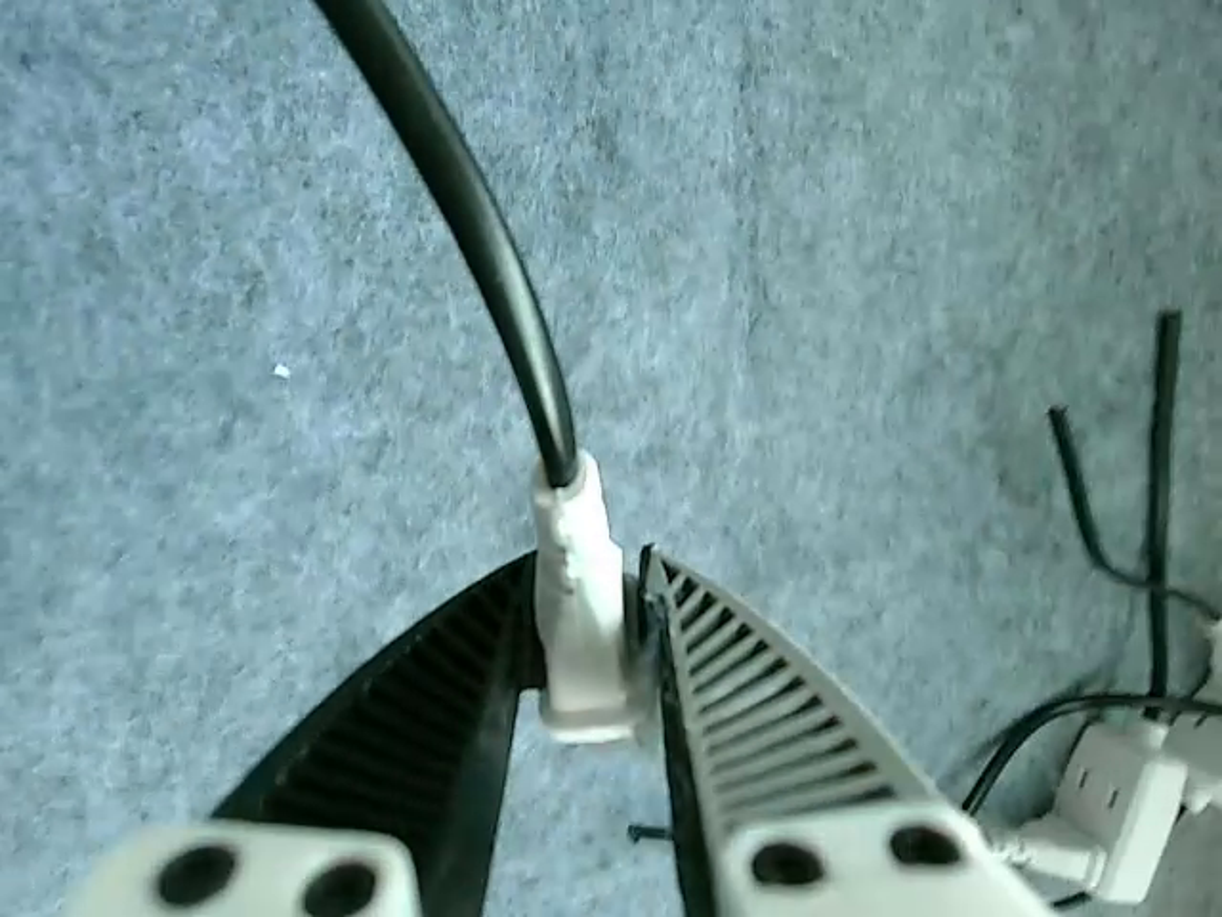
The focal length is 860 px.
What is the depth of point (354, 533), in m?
0.182
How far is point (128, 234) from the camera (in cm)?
15.7
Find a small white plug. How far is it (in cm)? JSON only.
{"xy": [587, 705], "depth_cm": 11.5}
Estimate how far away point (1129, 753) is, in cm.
27.8
